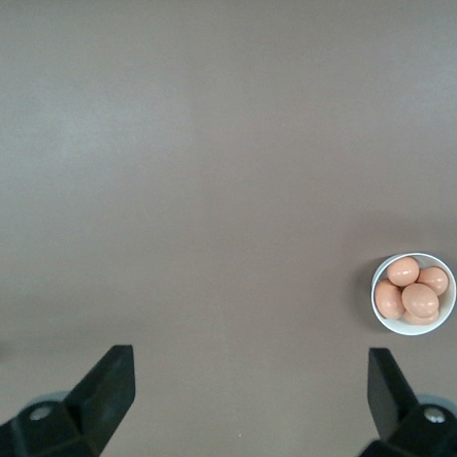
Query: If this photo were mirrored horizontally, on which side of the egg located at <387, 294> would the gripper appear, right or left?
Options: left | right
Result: right
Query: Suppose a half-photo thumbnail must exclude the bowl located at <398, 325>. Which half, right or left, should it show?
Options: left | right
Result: left
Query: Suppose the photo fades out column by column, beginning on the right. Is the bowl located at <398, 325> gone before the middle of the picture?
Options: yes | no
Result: yes
